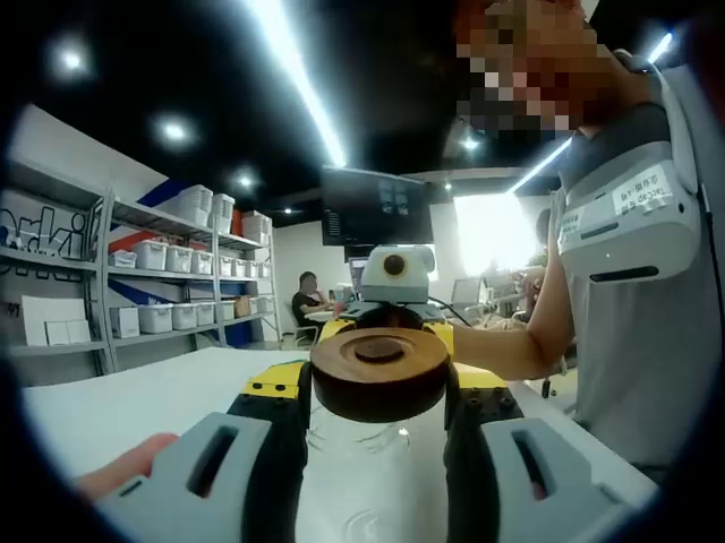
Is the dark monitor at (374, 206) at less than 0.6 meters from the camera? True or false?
false
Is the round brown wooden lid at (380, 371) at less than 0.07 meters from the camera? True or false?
false
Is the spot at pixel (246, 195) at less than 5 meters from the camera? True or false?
true
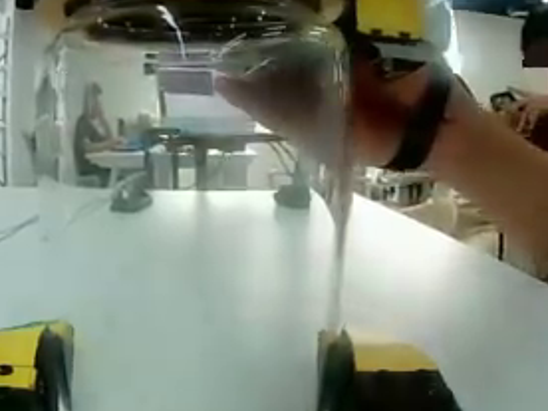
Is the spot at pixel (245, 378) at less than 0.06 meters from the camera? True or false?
false
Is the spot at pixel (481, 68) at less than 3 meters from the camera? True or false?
false
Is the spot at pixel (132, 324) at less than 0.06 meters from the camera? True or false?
false
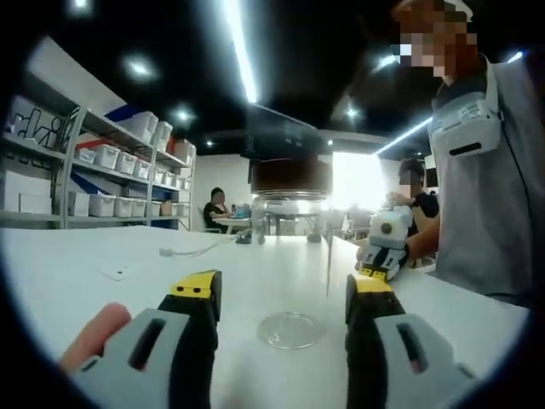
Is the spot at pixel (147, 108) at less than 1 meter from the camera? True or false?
false
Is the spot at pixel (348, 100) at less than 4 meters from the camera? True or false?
true
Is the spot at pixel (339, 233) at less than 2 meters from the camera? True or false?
false
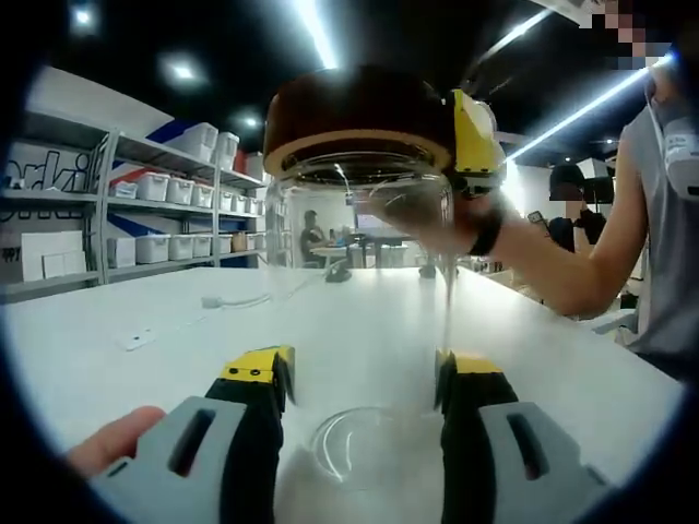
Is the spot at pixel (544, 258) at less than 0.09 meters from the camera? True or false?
false
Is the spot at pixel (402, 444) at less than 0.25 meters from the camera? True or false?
true
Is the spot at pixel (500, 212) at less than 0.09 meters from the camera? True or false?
false
